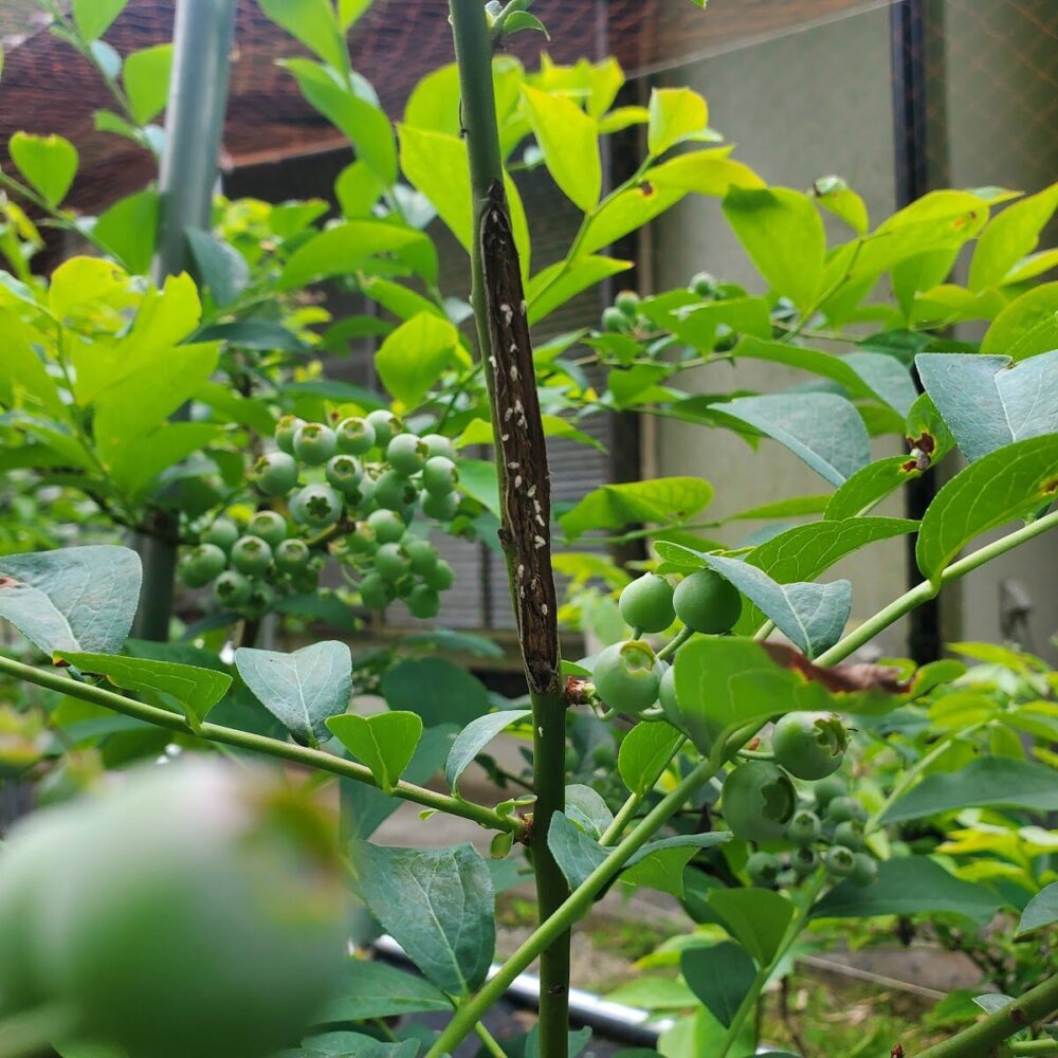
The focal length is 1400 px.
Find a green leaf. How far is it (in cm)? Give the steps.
Pixel: (908, 894)
Endpoints: (813, 907), (995, 894)
Size in pixels = √((995 - 813)² + (907 - 894)²) = 182 px
Real size ≈ 4.4 cm
Depth = focal length × real size / size in pixels = 1400 × 4.4 / 182 = 33.8 cm
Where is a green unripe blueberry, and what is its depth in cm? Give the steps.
Pixel: (759, 801)
Endpoints: (752, 761), (764, 840)
Size in pixels = √((764 - 752)² + (840 - 761)²) = 80 px
Real size ≈ 1.2 cm
Depth = focal length × real size / size in pixels = 1400 × 1.2 / 80 = 21.0 cm
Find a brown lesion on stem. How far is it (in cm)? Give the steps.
Pixel: (518, 448)
Endpoints: (493, 185), (544, 693)
Size in pixels = √((544 - 493)² + (693 - 185)²) = 511 px
Real size ≈ 7.4 cm
Depth = focal length × real size / size in pixels = 1400 × 7.4 / 511 = 20.3 cm
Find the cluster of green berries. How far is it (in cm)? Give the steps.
Pixel: (347, 499)
Endpoints: (182, 571), (457, 474)
Size in pixels = √((457 - 182)² + (571 - 474)²) = 292 px
Real size ≈ 7.6 cm
Depth = focal length × real size / size in pixels = 1400 × 7.6 / 292 = 36.4 cm
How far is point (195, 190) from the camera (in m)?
0.46
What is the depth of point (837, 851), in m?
0.33
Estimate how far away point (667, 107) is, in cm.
36.8
